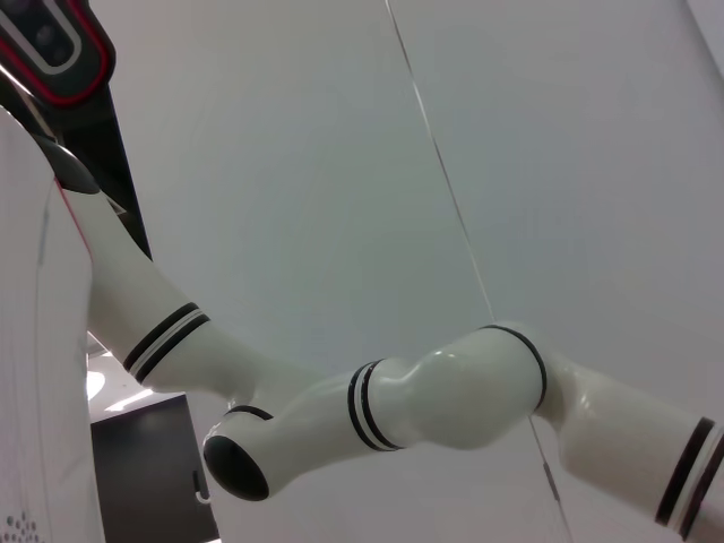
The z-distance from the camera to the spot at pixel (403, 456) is 34.1 inches.
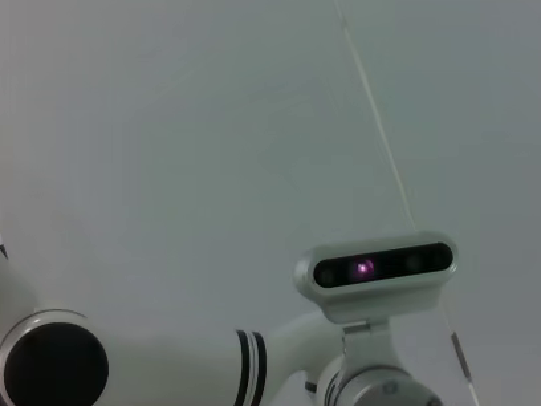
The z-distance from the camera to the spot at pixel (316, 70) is 33.6 inches.
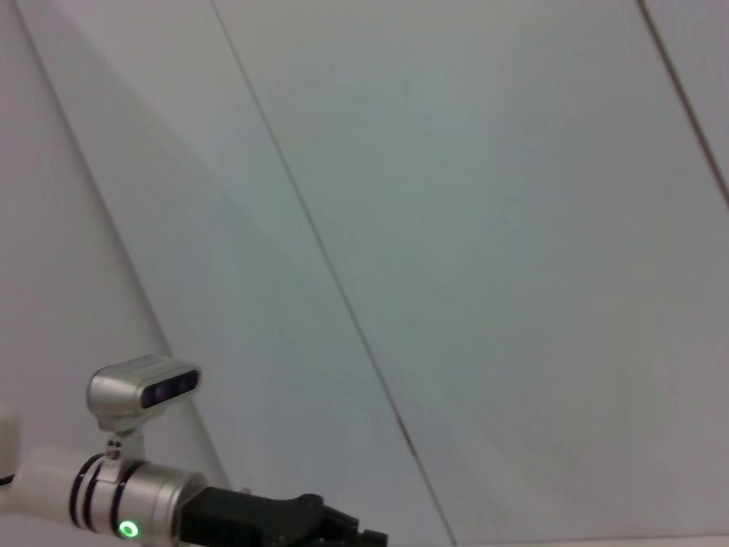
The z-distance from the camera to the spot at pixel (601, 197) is 23.6 inches.
